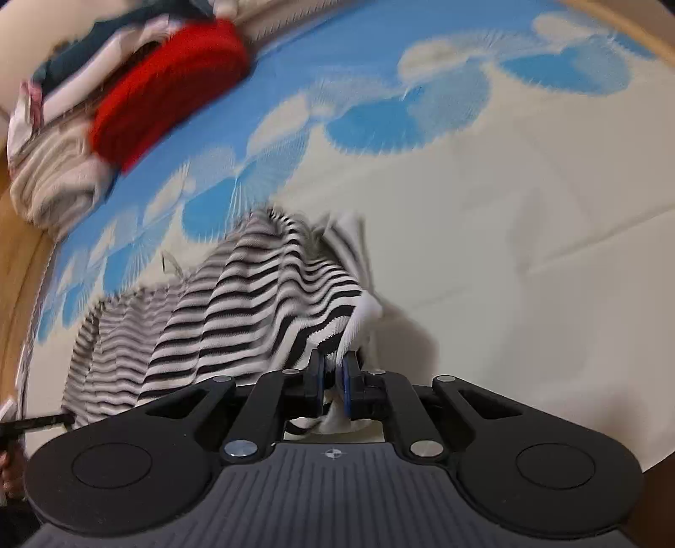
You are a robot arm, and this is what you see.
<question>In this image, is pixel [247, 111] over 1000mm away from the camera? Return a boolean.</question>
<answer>false</answer>
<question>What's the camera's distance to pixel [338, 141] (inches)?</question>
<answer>16.3</answer>
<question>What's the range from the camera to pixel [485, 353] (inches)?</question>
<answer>8.6</answer>
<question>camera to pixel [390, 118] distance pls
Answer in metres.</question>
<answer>0.390</answer>
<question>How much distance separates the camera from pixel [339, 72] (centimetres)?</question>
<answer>52.0</answer>
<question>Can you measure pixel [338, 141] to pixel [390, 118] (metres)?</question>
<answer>0.079</answer>
